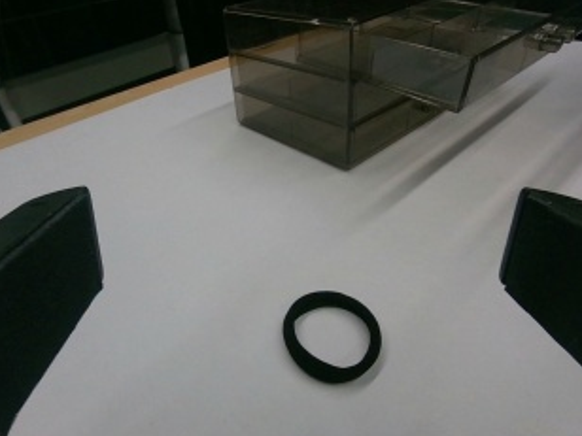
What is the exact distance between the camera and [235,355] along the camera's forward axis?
0.631 ft

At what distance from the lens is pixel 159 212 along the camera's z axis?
11.30 inches

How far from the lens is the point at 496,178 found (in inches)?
11.77

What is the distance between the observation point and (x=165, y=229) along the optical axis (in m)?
0.271

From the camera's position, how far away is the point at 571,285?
7.9 centimetres

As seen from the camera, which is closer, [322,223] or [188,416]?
[188,416]

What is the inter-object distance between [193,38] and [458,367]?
195.3 cm

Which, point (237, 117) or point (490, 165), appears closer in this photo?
point (490, 165)

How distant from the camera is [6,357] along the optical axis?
6.0 centimetres

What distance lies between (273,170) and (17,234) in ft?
0.861

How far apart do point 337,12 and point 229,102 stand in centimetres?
14.1

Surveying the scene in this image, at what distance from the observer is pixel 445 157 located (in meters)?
0.325

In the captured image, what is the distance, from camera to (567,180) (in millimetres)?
292

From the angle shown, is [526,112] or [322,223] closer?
[322,223]

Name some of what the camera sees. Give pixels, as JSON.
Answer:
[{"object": "black ring", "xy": [331, 335]}]

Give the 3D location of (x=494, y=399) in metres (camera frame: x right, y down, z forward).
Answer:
(0.083, 0.074, 0.171)

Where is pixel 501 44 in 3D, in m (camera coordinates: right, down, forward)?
(0.117, -0.097, 0.231)

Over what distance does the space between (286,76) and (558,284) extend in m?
0.266
